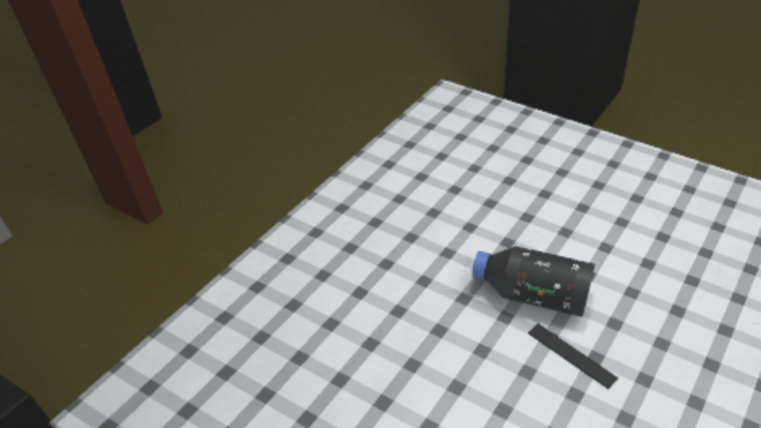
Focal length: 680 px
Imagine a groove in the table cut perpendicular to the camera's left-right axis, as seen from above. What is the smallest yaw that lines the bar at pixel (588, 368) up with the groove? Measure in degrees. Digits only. 39
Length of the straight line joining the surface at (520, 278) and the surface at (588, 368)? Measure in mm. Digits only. 112
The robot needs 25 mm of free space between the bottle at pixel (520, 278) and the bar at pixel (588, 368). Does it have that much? Nope
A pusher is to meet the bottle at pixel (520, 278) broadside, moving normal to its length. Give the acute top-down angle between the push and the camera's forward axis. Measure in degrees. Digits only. 22
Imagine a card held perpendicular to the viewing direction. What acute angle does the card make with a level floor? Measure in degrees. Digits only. 49
